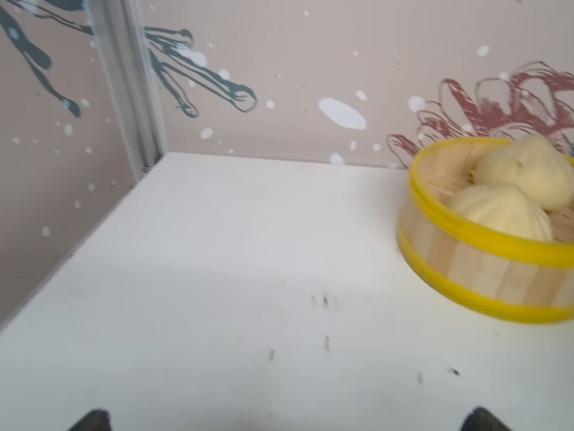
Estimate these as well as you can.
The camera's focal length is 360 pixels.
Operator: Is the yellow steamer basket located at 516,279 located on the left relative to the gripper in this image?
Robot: No.
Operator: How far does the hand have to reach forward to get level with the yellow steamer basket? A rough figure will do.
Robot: 0.14 m.
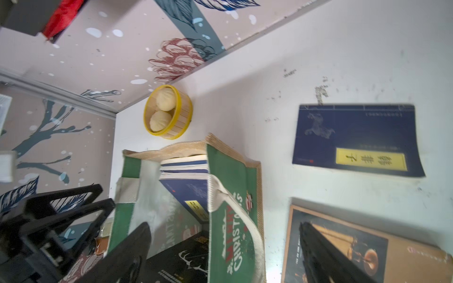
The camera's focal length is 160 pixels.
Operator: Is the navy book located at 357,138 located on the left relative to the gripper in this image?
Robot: No.
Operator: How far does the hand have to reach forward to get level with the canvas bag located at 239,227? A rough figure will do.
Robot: 0.12 m.
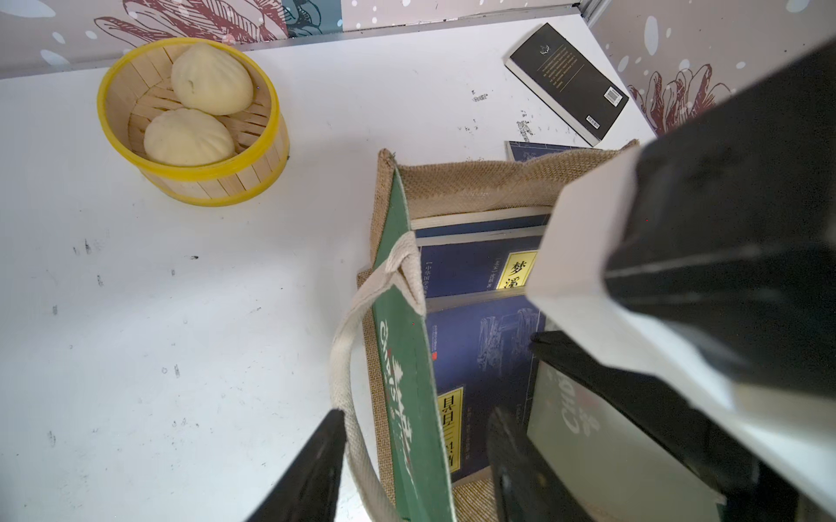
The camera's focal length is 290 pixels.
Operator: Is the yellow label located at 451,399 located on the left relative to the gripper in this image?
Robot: No.
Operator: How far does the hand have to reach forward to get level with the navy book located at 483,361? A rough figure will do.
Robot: 0.14 m.
